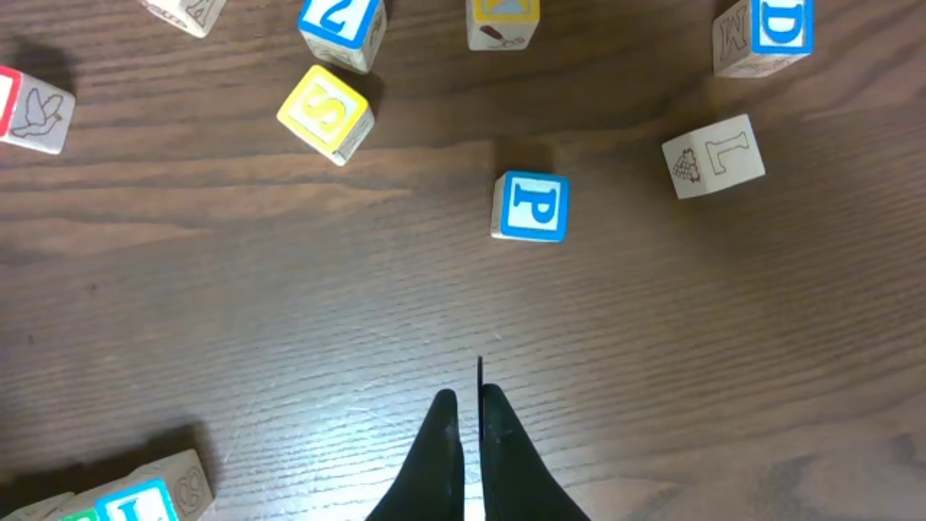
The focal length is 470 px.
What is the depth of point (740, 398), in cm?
25.1
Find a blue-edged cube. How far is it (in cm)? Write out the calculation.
Pixel: (531, 194)
Endpoints: (493, 203), (568, 210)
Size in the image = √((568 - 493)² + (210 - 203)²) = 75 px
Actual size ≈ 3.4 cm
Distance = focal length × actual size / size in the image = 470 × 3.4 / 75 = 21.3 cm
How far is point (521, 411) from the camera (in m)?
0.242
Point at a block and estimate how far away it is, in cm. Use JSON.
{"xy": [763, 31], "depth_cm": 21.7}
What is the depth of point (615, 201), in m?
0.244
